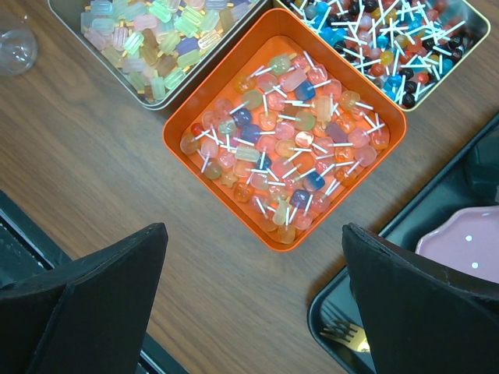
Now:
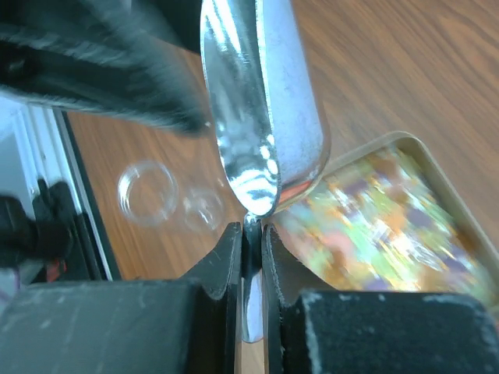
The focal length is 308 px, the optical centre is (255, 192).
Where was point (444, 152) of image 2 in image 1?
out of view
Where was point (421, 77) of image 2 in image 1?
out of view
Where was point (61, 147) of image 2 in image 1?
out of view
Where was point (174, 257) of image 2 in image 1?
[8, 108]
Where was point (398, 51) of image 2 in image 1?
out of view
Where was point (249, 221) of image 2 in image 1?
moved
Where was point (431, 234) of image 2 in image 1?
out of view
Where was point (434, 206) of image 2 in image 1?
out of view
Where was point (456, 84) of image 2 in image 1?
out of view
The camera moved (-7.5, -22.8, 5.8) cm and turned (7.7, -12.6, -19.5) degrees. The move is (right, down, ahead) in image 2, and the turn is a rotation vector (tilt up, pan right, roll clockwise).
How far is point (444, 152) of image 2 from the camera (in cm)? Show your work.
In image 1: out of view, so can't triangulate
Depth by eye ≈ 34.1 cm
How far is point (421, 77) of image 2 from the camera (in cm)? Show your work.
In image 1: out of view, so can't triangulate
Depth by eye ≈ 36.5 cm
